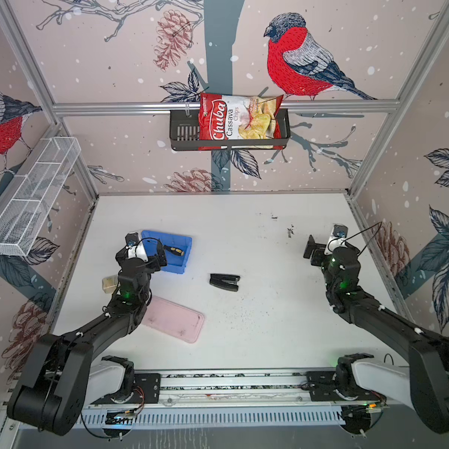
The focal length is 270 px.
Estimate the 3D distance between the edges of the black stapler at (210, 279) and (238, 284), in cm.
9.8
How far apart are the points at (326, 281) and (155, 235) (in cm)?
60.9
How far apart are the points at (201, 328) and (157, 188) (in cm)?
67.2
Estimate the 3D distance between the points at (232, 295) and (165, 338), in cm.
25.3
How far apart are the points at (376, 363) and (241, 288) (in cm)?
43.4
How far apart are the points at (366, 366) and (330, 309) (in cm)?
13.4
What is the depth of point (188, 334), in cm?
81.8
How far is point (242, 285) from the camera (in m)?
0.953
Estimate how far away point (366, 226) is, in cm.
117.4
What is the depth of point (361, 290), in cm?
67.5
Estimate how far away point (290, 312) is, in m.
0.891
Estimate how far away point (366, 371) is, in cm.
60.2
